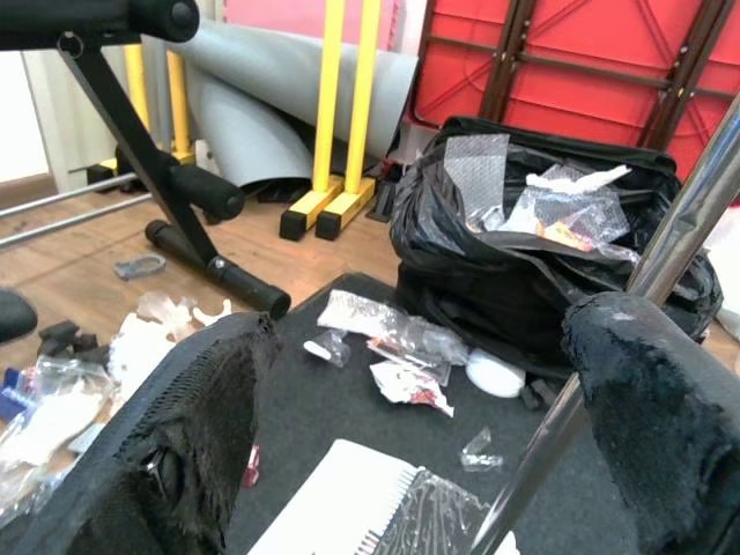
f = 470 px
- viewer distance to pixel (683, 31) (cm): 101
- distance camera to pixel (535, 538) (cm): 54
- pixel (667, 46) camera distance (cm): 103
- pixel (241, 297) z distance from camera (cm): 85
